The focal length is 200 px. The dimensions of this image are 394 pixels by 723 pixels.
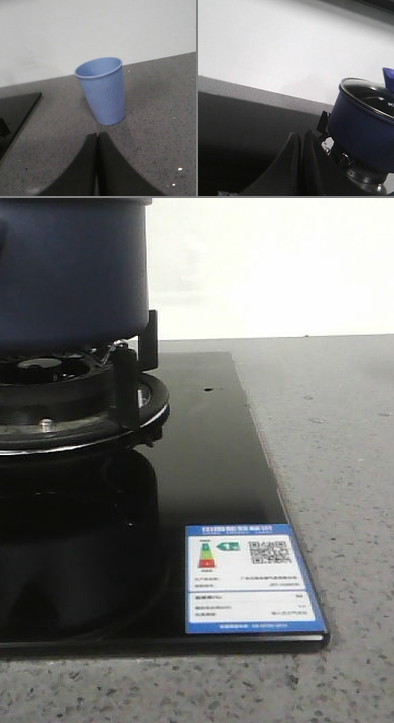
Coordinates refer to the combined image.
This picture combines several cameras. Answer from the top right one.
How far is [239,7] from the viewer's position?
50.1cm

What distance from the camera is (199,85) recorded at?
523 mm

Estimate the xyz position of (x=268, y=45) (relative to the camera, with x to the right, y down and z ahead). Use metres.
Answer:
(-0.075, -0.143, 0.545)

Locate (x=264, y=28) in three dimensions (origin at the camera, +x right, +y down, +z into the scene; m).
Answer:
(-0.084, -0.181, 0.526)

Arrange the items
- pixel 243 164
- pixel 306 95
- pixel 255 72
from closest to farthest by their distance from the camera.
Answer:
1. pixel 243 164
2. pixel 255 72
3. pixel 306 95

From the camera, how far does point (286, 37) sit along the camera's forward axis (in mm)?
539

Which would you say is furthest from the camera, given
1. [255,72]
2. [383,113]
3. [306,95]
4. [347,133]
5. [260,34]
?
[306,95]

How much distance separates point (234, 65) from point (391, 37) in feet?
1.46

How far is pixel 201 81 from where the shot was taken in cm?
54.6

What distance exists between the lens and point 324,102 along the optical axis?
630mm

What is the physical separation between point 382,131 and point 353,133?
0.04 meters

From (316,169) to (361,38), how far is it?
1.772ft

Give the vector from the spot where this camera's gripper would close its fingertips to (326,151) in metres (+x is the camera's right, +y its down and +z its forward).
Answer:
(0.056, 0.074, 0.276)

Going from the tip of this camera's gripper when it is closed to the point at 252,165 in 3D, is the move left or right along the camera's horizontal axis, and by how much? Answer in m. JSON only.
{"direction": "left", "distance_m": 0.074}

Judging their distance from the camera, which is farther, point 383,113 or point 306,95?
point 306,95

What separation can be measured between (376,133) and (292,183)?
0.24m

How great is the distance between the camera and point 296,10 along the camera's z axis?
1.680 ft

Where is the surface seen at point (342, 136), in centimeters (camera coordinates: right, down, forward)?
(7.4, 6.1, 31.7)

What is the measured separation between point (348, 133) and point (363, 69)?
333 millimetres

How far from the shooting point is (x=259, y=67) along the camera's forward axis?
57.0 cm

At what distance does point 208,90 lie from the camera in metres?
0.51

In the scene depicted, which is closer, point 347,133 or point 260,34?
point 347,133

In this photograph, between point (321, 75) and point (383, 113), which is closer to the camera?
point (383, 113)

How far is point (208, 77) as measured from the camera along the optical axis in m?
0.58

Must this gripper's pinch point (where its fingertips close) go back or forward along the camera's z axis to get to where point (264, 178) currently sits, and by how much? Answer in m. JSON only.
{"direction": "back", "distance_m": 0.047}

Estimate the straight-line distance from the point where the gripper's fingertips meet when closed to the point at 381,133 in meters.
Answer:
0.20

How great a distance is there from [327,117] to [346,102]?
0.376ft
